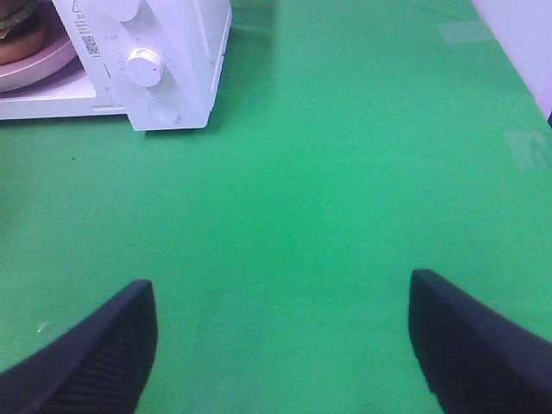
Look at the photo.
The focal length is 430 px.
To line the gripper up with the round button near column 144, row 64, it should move 13.0 centimeters left and 4.2 centimeters up.
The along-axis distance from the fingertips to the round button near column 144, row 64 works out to 36.4 centimeters.
